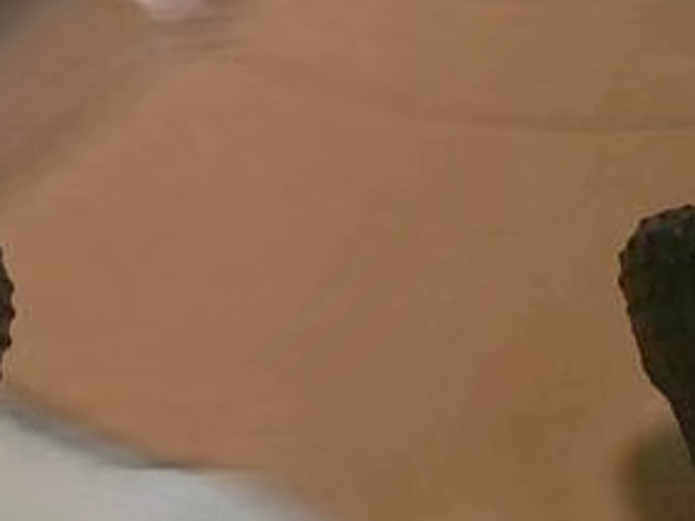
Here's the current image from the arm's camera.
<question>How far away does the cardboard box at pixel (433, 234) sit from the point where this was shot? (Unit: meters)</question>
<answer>0.189 m from the camera.</answer>
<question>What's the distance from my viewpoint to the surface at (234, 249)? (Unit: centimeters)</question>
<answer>Somewhere near 19.9 cm.</answer>
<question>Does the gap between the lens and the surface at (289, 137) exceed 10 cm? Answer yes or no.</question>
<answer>Yes.</answer>
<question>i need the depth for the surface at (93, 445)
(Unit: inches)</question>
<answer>7.1 in, roughly.</answer>
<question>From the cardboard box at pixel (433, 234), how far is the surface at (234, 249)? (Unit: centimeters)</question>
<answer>3.9 cm or so.</answer>
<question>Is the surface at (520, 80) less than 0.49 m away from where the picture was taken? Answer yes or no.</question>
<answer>Yes.</answer>
